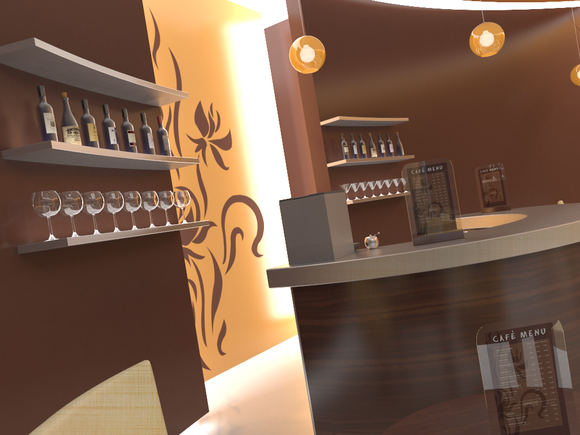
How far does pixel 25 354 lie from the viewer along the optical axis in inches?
84.5

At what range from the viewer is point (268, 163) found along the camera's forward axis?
573 cm

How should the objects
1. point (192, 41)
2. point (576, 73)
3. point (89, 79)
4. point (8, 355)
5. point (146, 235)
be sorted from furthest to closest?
point (576, 73), point (192, 41), point (146, 235), point (89, 79), point (8, 355)

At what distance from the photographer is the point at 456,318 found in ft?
7.64

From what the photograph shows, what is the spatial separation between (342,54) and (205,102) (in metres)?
1.75

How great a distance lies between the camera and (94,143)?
262cm

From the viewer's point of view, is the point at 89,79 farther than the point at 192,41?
No

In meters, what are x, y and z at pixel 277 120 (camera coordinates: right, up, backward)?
(-0.15, 1.16, -5.98)

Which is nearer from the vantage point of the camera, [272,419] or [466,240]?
[466,240]

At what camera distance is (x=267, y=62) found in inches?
235

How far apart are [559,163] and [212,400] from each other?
619cm

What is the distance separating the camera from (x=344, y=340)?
2435 mm

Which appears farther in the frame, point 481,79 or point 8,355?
point 481,79

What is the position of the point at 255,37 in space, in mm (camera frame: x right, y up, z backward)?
(-405, 2098, -5841)

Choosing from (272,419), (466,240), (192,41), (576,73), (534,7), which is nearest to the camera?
(466,240)

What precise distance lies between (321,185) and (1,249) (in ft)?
12.0

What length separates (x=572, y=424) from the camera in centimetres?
121

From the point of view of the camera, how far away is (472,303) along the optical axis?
233 centimetres

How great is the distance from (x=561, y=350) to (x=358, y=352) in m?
1.29

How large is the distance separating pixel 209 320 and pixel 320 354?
2364mm

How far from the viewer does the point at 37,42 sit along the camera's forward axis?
2155 mm

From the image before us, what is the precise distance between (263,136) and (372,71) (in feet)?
5.13

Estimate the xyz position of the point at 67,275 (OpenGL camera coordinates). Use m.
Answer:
(-1.10, -0.29, -2.48)
